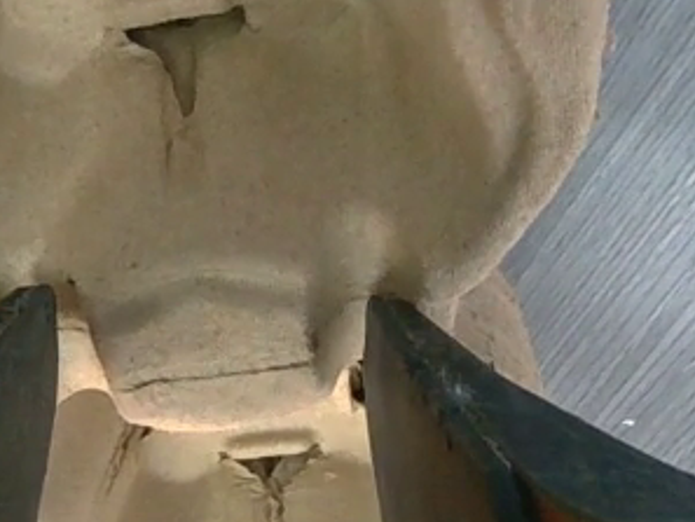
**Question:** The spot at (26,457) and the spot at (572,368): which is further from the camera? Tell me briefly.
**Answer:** I'd go with the spot at (572,368).

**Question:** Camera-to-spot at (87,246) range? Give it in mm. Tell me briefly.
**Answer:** 139 mm, roughly.

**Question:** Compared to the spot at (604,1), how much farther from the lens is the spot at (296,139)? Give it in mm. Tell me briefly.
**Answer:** About 32 mm further away.

